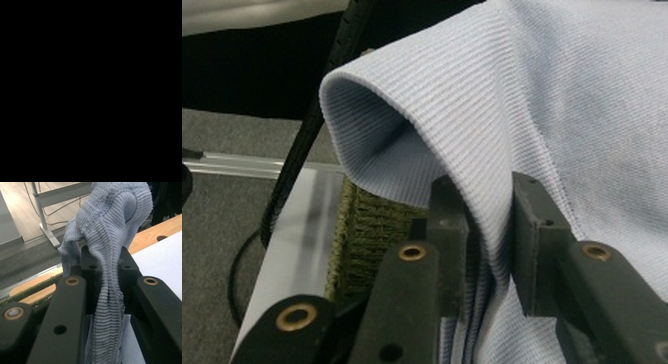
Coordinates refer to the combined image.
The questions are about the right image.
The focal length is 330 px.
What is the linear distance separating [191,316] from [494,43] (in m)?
1.026

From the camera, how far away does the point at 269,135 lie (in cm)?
128.6

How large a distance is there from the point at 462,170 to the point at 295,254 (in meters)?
0.246

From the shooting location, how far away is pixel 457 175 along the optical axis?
81 mm

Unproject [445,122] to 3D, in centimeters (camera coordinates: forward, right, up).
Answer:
(8.2, 0.5, 1.5)

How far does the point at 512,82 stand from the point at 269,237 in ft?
0.905

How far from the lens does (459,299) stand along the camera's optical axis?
0.253 ft

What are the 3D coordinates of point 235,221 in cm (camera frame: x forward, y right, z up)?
(103.6, -56.2, -11.6)

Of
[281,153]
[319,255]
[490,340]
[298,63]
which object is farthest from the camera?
[281,153]

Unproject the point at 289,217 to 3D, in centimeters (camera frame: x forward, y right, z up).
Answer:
(31.2, -12.3, -3.2)

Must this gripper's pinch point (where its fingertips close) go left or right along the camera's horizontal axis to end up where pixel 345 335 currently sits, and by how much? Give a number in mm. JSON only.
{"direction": "left", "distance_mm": 34}

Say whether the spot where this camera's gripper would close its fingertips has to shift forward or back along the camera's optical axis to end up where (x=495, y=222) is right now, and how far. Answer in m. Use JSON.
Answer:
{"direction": "back", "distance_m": 0.023}

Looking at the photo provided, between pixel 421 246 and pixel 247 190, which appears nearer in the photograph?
pixel 421 246

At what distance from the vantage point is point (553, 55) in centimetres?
11.8

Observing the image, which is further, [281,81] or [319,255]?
[281,81]

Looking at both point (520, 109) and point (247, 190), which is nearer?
point (520, 109)

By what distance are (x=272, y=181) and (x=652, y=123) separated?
1.194 m

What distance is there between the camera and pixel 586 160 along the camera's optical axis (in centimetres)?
12.0

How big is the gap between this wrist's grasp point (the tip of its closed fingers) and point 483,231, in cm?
2.6

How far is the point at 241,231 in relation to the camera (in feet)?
3.338

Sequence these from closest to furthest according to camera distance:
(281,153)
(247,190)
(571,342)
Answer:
1. (571,342)
2. (247,190)
3. (281,153)

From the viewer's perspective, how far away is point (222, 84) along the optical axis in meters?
1.038

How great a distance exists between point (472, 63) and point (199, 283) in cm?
105.1

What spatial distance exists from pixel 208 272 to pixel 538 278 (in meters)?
1.061

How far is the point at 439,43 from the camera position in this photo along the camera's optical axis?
0.294 ft

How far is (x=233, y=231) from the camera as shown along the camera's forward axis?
1.013 m

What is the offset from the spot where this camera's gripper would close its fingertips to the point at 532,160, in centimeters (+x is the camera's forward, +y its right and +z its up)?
(0.2, 1.9, 1.4)
